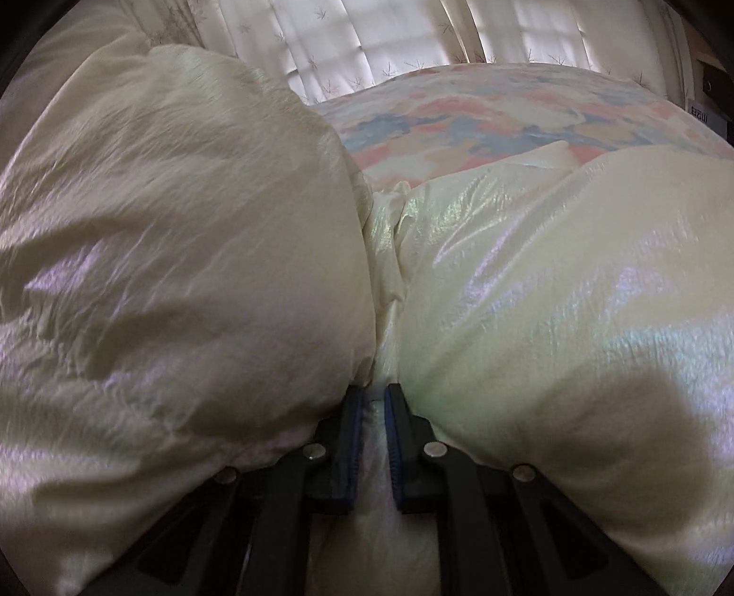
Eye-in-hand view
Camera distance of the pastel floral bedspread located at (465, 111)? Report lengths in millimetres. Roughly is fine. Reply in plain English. Seen from the camera, the pastel floral bedspread located at (465, 111) lies at a depth of 345 mm.
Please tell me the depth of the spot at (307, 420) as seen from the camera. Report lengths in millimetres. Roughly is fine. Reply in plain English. From the viewpoint of this photo, the spot at (307, 420) is 90 mm away.
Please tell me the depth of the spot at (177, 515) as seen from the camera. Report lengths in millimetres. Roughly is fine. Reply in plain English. The depth at the spot at (177, 515) is 42 mm.
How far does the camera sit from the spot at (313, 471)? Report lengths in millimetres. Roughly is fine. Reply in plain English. The image puts the spot at (313, 471) at a depth of 65 mm.
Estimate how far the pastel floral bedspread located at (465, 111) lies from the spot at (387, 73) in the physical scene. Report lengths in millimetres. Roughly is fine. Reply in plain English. The distance from the spot at (387, 73) to the pastel floral bedspread located at (465, 111) is 868 mm.
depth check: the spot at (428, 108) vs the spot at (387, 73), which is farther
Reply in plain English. Of the spot at (428, 108) and the spot at (387, 73), the more remote from the camera is the spot at (387, 73).
